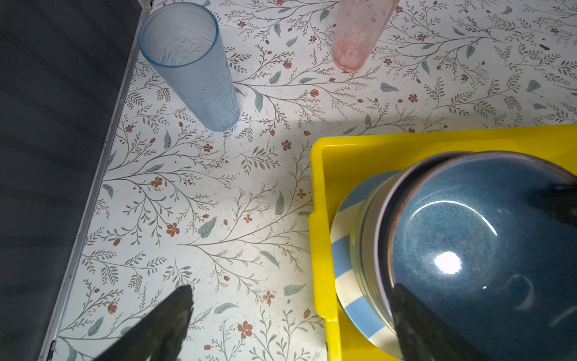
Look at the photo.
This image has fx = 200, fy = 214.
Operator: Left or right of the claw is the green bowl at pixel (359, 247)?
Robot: From what I can see, right.
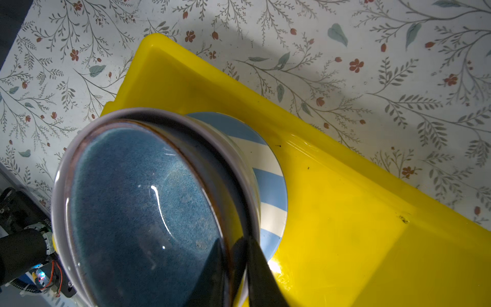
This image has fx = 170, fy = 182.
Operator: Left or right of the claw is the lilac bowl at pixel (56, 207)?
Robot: From what I can see, left.
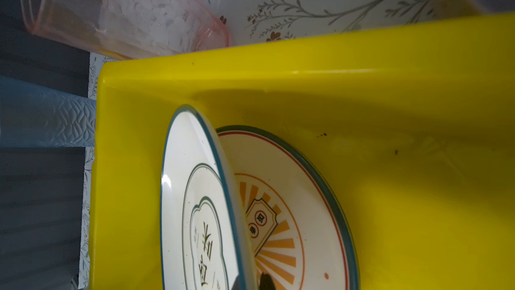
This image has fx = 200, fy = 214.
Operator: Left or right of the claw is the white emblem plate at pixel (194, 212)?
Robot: From what I can see, left.
